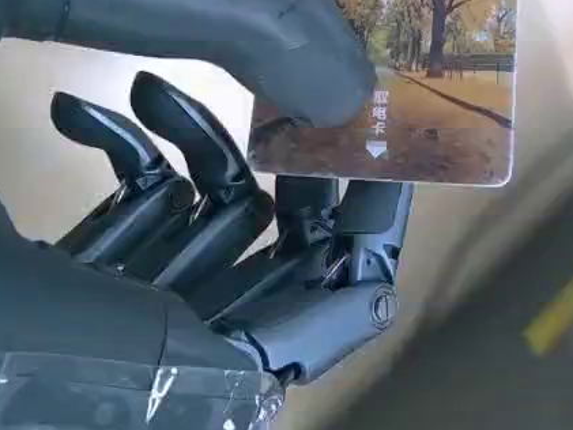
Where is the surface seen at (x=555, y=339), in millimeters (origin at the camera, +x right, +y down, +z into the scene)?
(149, 69, 314)

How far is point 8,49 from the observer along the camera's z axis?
24.1 cm

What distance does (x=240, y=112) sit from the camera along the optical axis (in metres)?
0.307

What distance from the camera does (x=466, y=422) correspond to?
0.305 metres

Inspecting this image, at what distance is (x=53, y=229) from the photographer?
0.892ft

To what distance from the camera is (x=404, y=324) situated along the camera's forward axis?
411mm

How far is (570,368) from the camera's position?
0.945ft

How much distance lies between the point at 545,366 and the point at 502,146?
0.230m

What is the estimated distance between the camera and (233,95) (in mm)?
302

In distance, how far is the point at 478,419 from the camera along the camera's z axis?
302mm

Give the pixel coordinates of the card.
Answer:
[417,8]

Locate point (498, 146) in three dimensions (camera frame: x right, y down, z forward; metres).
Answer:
(0.043, -0.014, 0.113)
